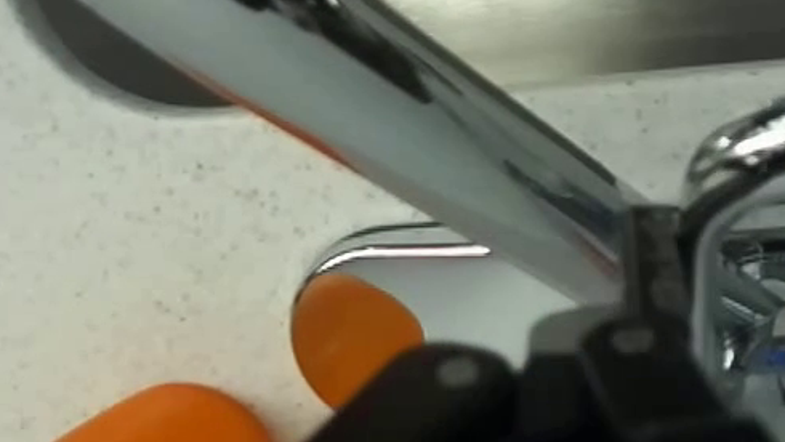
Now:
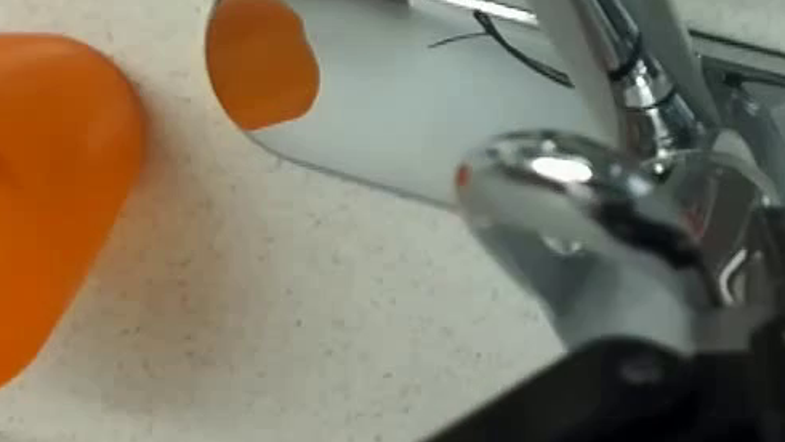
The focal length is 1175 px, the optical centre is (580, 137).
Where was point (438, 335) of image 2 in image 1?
out of view
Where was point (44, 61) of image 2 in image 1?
[158, 422]
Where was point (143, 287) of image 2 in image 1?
out of view
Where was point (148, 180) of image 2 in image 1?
out of view
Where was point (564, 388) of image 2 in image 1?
on the gripper
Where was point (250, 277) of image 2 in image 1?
out of view
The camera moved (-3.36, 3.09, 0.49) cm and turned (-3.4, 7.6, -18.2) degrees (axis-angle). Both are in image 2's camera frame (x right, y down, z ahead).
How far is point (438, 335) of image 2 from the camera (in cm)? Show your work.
Match in image 1: out of view, so can't triangulate
Depth ~ 33.2 cm
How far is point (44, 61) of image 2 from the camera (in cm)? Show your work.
Match in image 1: (158, 422)
Lens distortion: small
Corrected for the turn = (158, 422) rotated by (3.4, -7.6, 18.2) degrees = (-83, 187)
Disparity in x = -83 - 44 = -127 px
Pixels from centre = -83 - 580 = -663 px
Depth = (focal length * move right - pixels from centre * move ahead) / disparity = (1175 * (-3.36) - (-663) * 0.49) / (-127) = (-3948 - (-324.87)) / (-127) = -3623.13 / (-127) = 28.5 cm
